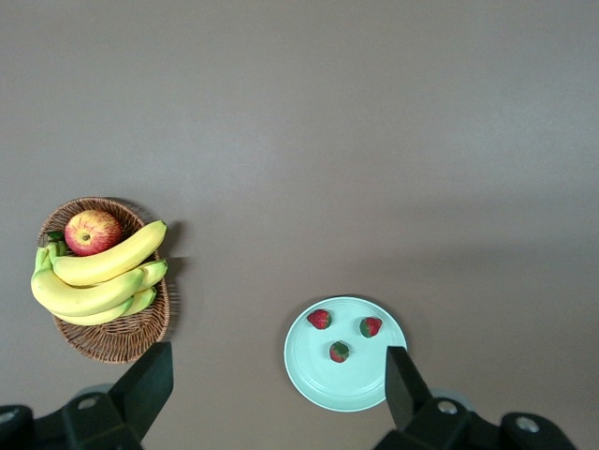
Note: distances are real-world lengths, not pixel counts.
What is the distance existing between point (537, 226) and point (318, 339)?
39.3 cm

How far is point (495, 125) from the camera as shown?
547mm

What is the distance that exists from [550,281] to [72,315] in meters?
0.733

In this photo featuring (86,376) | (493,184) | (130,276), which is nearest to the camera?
(130,276)

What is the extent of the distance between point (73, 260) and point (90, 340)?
0.166 metres

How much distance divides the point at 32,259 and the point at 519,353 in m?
0.841

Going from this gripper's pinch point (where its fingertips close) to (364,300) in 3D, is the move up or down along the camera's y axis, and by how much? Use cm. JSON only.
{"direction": "down", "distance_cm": 5.0}

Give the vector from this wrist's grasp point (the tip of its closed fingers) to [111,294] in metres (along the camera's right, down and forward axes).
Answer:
(-0.260, 0.031, 0.347)

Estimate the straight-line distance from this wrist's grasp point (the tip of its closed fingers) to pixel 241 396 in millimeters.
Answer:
535

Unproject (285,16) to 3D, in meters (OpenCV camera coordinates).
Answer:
(-0.025, -0.320, 0.543)

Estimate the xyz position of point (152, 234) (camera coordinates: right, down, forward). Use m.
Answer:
(-0.225, 0.009, 0.541)

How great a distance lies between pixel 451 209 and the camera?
0.569m

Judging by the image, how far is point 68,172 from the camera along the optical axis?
0.596 m

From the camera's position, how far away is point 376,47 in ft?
1.776

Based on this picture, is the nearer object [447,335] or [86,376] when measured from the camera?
[447,335]

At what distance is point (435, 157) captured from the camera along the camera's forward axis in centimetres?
55.9

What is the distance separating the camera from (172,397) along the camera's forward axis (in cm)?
64.6

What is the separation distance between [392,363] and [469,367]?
21.90 inches

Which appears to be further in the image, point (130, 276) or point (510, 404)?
point (510, 404)

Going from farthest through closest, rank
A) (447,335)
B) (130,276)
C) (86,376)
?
(86,376), (447,335), (130,276)

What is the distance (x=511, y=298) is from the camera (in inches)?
22.93

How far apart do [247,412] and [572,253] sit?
600mm

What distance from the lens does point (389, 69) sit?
0.545m

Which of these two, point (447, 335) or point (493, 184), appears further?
point (447, 335)

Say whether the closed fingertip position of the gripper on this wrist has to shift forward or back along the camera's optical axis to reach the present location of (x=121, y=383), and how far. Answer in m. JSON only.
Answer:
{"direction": "back", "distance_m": 0.048}

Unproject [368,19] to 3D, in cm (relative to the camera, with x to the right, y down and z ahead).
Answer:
(9.8, -31.2, 53.6)

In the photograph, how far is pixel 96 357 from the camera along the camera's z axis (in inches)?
23.81
